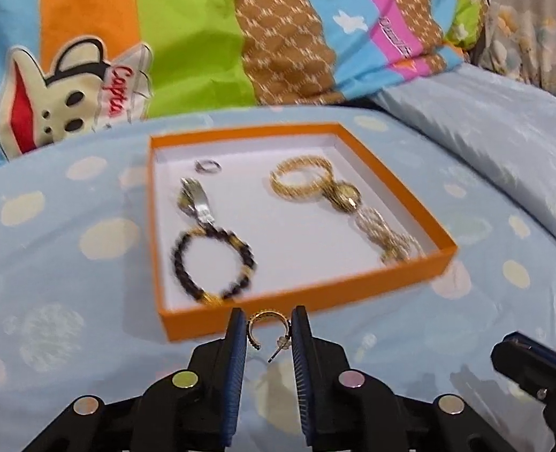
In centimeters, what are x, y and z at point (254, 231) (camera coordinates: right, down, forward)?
(-1.8, 0.4, 25.4)

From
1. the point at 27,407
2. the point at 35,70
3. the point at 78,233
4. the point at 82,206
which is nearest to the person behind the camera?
the point at 27,407

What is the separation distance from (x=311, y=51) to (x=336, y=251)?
349mm

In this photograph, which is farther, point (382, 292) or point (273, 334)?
point (382, 292)

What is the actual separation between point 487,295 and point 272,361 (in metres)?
0.18

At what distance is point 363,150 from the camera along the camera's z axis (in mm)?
318

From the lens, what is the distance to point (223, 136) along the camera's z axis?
12.64 inches

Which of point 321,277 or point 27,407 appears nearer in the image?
point 27,407

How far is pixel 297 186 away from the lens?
30.5 centimetres

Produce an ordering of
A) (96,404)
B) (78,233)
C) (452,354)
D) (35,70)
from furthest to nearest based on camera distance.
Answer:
1. (35,70)
2. (78,233)
3. (452,354)
4. (96,404)

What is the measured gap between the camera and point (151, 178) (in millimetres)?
253

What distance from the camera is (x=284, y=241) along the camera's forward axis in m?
0.25

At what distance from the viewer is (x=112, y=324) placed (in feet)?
0.58

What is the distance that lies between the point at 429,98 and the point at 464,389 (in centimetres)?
45.5

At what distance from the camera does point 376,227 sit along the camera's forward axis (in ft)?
0.83

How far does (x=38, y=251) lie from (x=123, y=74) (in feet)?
0.83

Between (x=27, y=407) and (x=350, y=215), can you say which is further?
(x=350, y=215)

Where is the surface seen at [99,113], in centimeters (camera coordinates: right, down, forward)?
(-22.3, -14.3, 35.3)

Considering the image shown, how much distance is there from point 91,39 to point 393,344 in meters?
0.44

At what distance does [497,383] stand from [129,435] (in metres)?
0.22

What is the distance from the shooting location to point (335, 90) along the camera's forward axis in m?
0.47

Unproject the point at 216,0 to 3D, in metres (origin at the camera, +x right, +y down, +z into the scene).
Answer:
(-0.082, -0.314, 0.375)

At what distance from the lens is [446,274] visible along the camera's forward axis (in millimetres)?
236
